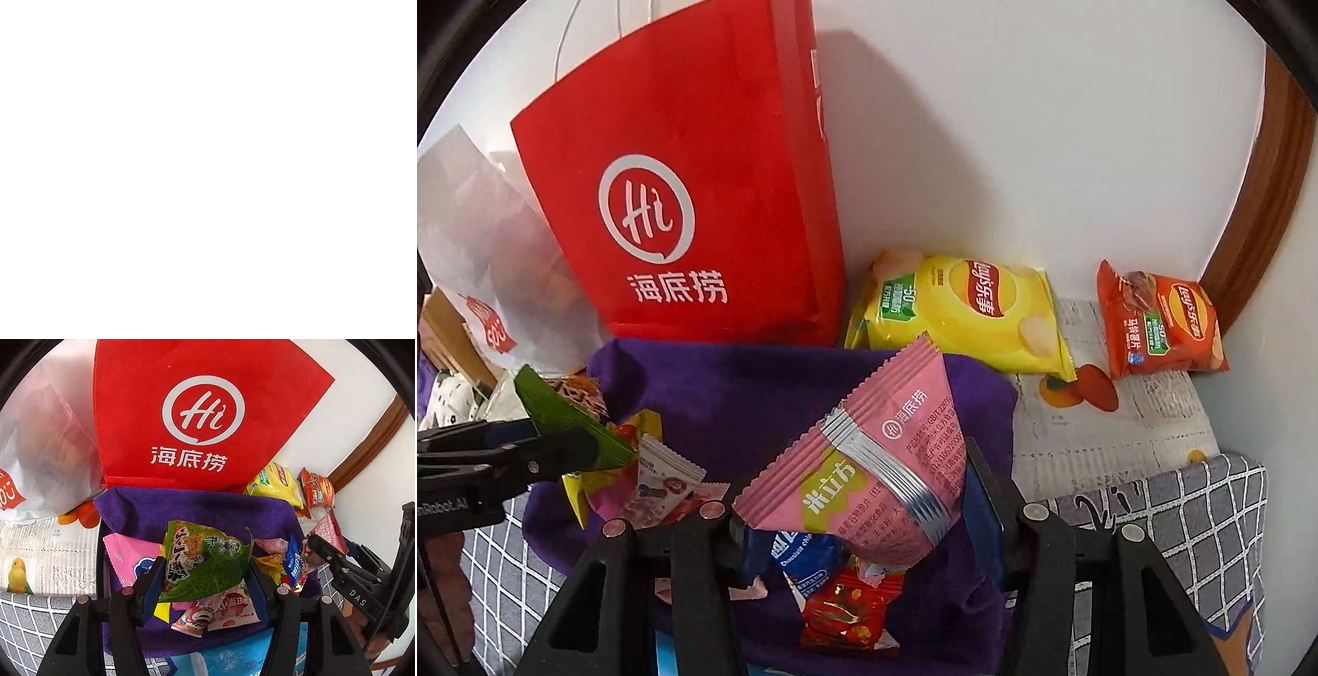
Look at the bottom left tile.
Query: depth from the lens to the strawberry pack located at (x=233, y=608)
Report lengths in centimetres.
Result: 16.5 centimetres from the camera.
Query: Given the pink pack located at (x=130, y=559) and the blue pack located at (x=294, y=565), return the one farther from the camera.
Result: It's the blue pack.
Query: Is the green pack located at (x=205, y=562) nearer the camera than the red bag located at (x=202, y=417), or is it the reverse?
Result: Should be the green pack.
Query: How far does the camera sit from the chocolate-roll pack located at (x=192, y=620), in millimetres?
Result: About 149 millimetres.
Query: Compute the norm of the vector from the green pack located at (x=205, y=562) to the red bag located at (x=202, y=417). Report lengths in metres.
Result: The distance is about 0.136 metres.
